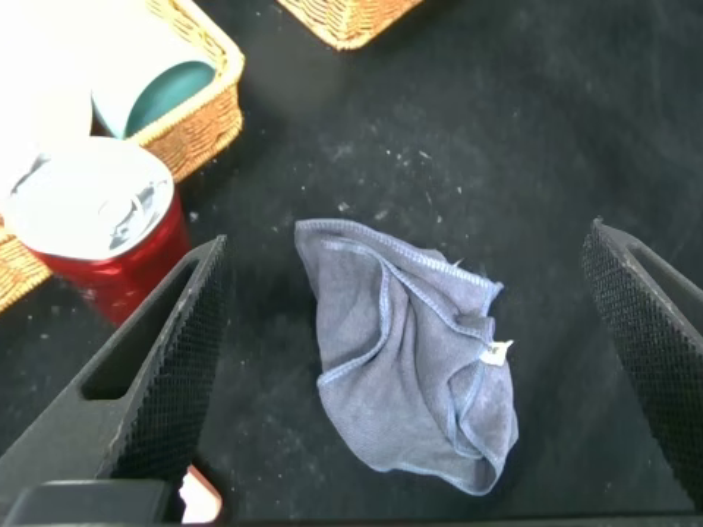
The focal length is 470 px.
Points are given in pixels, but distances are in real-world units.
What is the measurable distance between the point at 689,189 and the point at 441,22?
287 mm

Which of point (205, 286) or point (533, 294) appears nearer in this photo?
point (205, 286)

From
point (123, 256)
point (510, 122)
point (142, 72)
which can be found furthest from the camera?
point (510, 122)

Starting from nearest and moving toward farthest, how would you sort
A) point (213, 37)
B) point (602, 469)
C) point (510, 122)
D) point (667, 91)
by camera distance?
point (213, 37)
point (602, 469)
point (510, 122)
point (667, 91)

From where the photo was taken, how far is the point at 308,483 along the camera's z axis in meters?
0.293

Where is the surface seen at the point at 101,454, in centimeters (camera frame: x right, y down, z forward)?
(-3.4, 2.6, 6.6)

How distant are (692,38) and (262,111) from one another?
49.5 cm

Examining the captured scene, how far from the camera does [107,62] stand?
28.1 cm

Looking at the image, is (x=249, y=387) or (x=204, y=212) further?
(x=204, y=212)

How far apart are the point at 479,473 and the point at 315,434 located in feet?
0.356

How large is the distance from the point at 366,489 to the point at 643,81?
1.571ft

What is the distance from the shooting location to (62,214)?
17.5cm

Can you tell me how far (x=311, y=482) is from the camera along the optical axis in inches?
11.56

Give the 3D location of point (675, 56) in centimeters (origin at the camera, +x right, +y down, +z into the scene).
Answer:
(35.6, -22.8, 50.0)

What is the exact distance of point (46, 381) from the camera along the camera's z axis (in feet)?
0.934

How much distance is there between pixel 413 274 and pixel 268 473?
15.4 cm

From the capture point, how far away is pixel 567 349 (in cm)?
35.9

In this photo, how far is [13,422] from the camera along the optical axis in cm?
27.5

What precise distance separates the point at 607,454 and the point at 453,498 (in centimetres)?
12.5

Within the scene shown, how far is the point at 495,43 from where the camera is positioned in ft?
1.482

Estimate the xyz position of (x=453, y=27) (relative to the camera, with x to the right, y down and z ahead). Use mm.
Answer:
(98, -227, 448)

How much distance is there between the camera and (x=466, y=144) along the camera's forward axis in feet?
1.329

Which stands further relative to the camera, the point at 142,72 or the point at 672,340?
the point at 142,72
